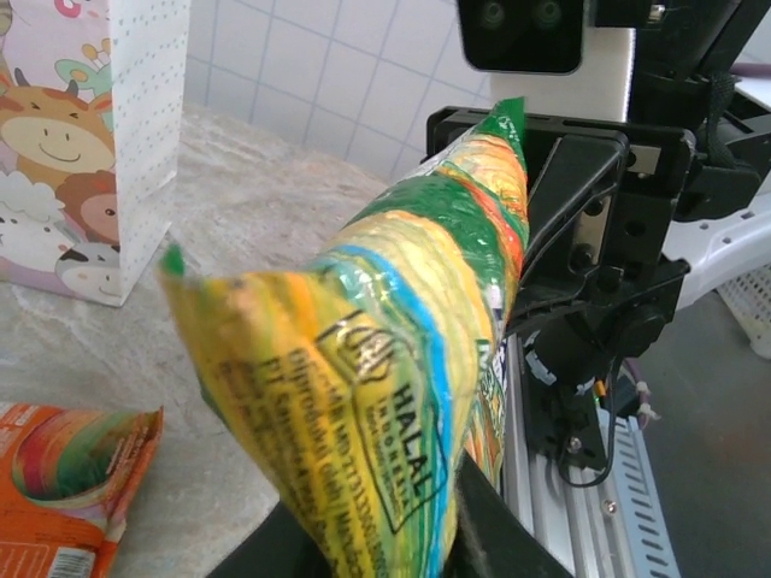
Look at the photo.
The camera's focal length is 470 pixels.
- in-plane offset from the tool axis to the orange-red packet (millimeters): 155 to the left; 109 down
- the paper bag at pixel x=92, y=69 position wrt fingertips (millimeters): 147 to the left; 64 up; 186 forward
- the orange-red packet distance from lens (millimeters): 231
